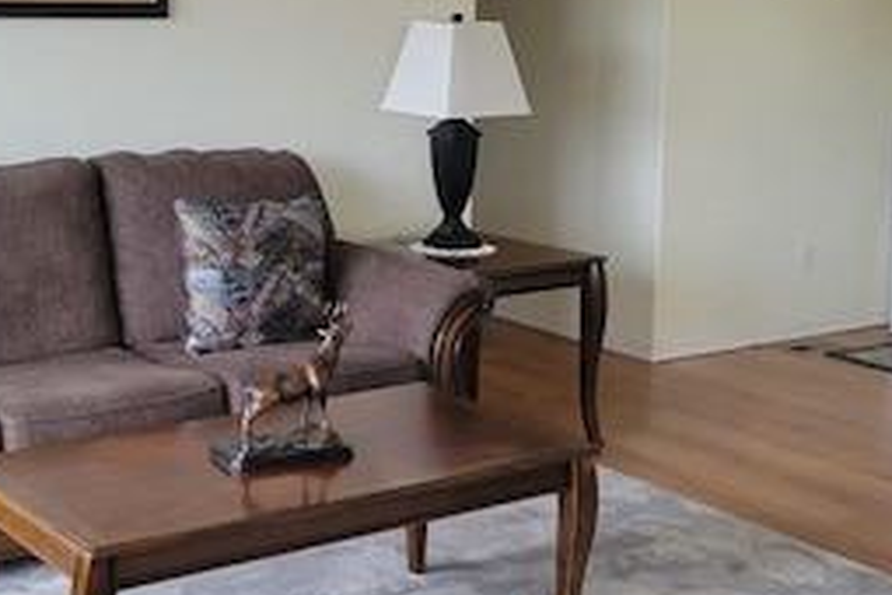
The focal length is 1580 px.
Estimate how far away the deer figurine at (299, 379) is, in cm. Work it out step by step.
Edges: (335, 305), (315, 450)
Physical size ≈ 28.8 cm
Apparent size = √((335 − 315)² + (450 − 305)²) = 146 px
Depth = focal length × physical size / apparent size = 1580 × 28.8 / 146 = 311.7 cm
